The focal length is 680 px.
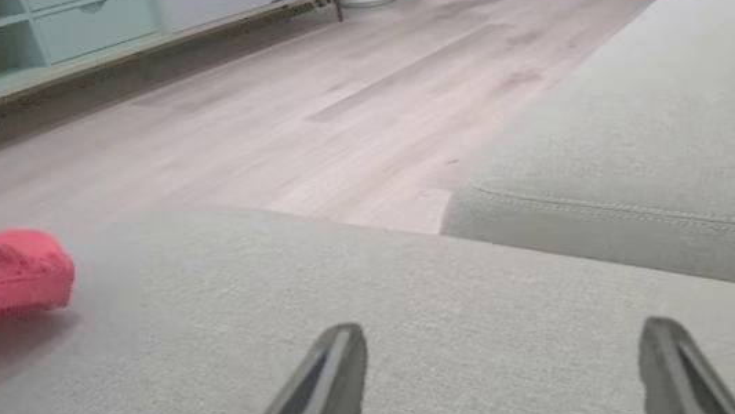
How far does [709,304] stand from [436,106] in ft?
5.520

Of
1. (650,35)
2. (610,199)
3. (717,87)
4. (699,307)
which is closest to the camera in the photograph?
(699,307)

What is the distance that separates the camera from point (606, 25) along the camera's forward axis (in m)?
2.626

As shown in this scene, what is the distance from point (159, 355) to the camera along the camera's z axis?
0.391 meters

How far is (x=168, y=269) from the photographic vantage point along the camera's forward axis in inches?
19.48

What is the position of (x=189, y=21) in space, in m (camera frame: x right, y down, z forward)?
(-0.621, -0.655, 2.677)

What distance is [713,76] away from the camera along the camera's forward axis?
70.7 centimetres

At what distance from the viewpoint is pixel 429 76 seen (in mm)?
2276

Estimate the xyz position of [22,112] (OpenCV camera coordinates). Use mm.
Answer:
(-1151, -307, 2578)

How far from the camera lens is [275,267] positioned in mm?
471

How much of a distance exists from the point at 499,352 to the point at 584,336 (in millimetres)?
45

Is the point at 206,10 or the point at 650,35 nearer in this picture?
the point at 650,35

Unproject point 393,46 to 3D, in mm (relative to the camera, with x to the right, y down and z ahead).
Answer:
(110, -619, 2752)

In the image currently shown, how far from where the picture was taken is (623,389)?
0.286 m

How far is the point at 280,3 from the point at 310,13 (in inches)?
22.90

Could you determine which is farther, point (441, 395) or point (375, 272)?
point (375, 272)

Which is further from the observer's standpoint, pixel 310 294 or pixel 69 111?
pixel 69 111

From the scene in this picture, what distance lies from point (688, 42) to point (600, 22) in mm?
1964

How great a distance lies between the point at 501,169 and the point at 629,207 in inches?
5.45

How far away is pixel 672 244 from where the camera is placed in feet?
1.709

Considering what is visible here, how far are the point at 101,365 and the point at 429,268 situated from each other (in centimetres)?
19.5

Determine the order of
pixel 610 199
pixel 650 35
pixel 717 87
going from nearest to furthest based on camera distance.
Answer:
pixel 610 199 < pixel 717 87 < pixel 650 35

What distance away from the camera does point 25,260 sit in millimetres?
422
